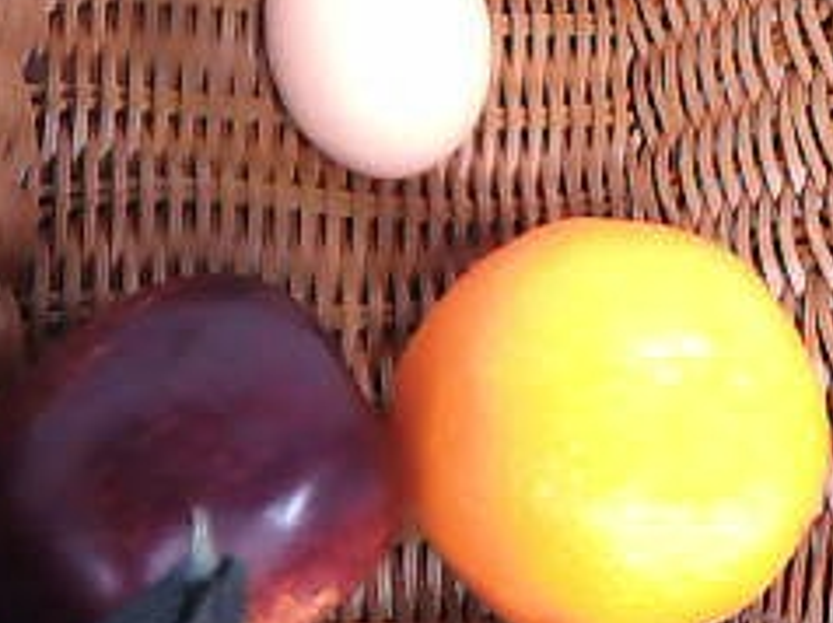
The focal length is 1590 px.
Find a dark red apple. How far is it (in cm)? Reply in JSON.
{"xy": [201, 393], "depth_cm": 23.6}
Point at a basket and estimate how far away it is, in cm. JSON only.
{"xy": [50, 131], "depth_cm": 30.4}
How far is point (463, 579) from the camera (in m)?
0.276
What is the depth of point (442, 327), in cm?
27.4
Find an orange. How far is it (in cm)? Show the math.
Pixel: (610, 400)
Opposite edges: (462, 280), (766, 584)
Apparent size = √((766 - 462)² + (584 - 280)²) = 430 px
Real size ≈ 7.3 cm
Depth = focal length · real size / apparent size = 1590 · 7.3 / 430 = 27.0 cm
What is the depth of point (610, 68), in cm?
35.8
